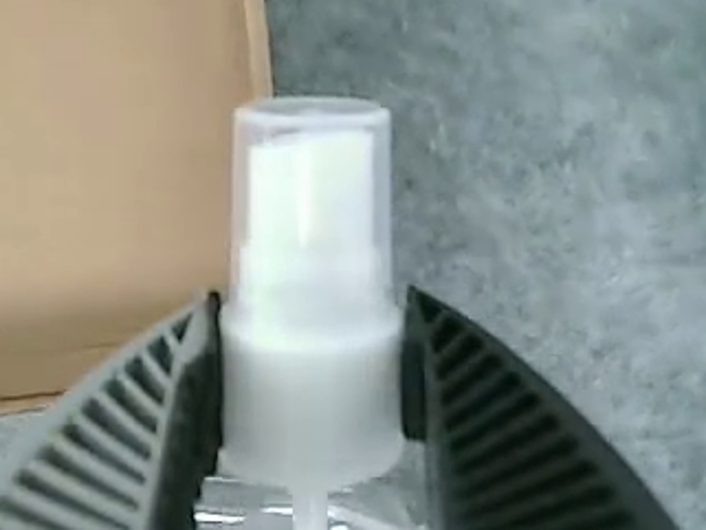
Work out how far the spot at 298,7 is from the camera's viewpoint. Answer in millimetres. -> 311 mm, roughly.
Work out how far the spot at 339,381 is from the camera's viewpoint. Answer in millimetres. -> 124 mm, roughly.
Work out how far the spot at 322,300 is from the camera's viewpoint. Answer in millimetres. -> 124 mm, roughly.
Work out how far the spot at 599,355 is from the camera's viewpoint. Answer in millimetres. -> 303 mm, roughly.
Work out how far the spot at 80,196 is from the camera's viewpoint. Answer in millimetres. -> 297 mm, roughly.
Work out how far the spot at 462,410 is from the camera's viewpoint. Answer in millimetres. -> 109 mm, roughly.
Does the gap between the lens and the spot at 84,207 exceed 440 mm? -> no
